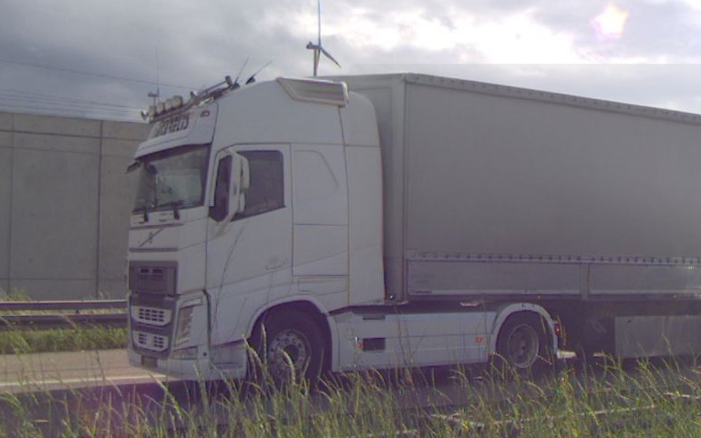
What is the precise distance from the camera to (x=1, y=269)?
2306cm

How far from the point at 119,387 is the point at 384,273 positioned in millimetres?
3591

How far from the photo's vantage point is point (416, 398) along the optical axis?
10.1 metres

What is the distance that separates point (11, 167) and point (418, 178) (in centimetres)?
1489

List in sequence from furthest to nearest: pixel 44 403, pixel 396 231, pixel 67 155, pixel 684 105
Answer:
1. pixel 67 155
2. pixel 684 105
3. pixel 396 231
4. pixel 44 403

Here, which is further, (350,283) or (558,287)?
(558,287)

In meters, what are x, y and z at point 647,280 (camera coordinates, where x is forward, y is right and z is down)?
(14.39, 4.72, 0.95)

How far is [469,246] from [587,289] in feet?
8.01

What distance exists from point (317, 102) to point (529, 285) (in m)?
4.09

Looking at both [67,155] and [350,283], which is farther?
[67,155]

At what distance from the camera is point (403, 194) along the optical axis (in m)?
11.9

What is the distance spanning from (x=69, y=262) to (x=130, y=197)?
243 centimetres

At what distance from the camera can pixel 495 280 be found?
1259cm

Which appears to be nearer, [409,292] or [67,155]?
[409,292]

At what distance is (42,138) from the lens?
2373 centimetres

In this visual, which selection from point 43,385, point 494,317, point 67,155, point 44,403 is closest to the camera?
point 44,403

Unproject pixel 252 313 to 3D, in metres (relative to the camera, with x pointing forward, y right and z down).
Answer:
(12.34, -1.35, 1.26)

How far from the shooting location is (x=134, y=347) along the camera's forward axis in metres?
16.4

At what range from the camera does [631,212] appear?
46.1 ft

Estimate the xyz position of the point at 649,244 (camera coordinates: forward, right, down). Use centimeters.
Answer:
(1435, 473, 39)

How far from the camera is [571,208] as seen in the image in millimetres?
13484

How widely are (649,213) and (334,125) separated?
5.89m

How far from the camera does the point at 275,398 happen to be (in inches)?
395
